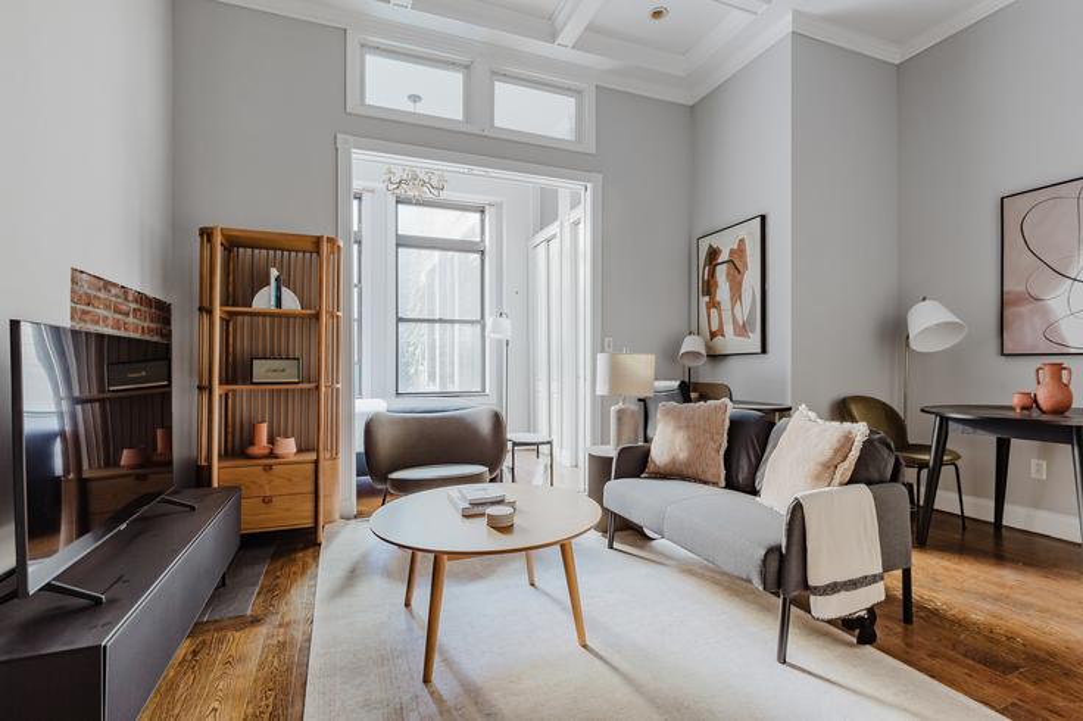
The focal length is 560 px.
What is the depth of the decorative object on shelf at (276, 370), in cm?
334.2
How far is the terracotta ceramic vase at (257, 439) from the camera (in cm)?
332.0
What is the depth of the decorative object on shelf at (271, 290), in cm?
332.8
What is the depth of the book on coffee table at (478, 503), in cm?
234.8
